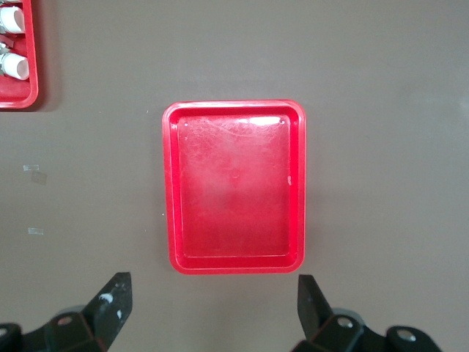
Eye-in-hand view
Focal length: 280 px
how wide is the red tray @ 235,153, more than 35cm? no
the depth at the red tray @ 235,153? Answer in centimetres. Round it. 56cm
